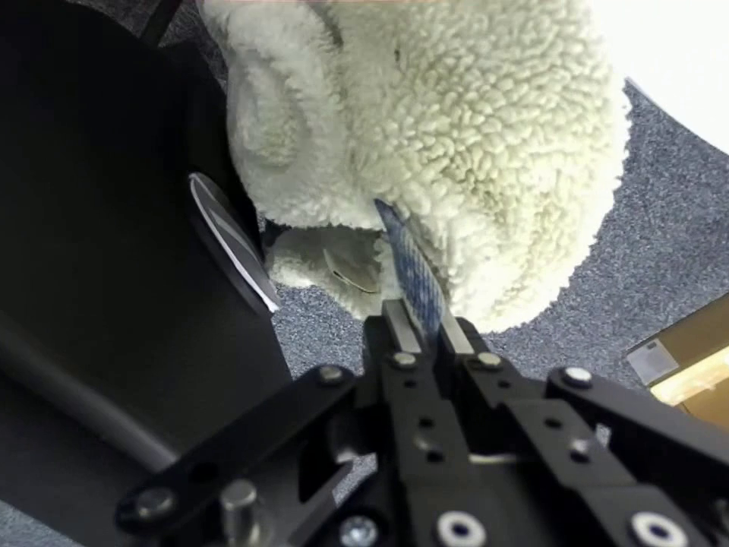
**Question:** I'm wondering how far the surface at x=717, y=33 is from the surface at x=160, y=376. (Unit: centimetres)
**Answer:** 39.5 centimetres

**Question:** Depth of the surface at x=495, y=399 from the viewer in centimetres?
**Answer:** 11.4 centimetres

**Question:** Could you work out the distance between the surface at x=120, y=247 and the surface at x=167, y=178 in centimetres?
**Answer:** 10.5 centimetres

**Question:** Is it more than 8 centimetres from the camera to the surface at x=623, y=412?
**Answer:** yes

